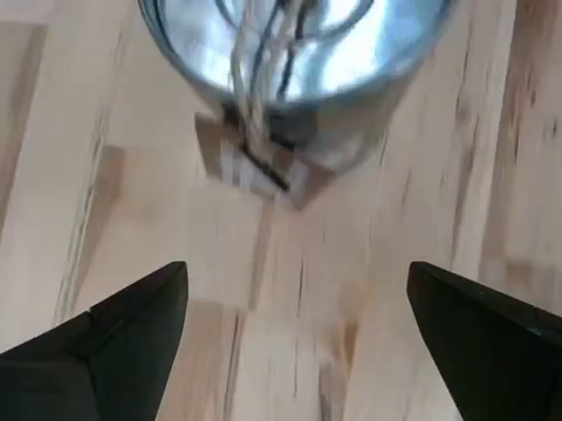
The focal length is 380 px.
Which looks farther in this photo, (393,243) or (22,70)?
(22,70)

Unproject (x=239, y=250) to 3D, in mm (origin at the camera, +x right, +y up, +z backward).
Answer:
(-19, -18, -170)

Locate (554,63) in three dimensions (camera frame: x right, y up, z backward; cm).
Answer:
(11.7, 6.3, -16.3)

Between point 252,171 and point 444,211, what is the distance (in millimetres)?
85

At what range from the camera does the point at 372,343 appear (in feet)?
0.525

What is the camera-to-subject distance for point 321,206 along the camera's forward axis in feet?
0.550

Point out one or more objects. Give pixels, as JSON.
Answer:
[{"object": "cup", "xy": [292, 53]}]

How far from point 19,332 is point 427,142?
210mm

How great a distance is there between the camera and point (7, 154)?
187mm

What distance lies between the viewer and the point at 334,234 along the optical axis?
0.544 feet

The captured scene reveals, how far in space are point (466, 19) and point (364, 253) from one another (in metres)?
0.113

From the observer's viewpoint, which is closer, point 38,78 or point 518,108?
point 518,108

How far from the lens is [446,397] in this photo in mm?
155

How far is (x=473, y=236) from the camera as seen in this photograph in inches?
6.29

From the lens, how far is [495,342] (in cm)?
7.3

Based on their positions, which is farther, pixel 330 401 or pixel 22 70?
pixel 22 70

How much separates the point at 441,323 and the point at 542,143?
0.114 meters

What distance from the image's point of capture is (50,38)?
0.191 meters
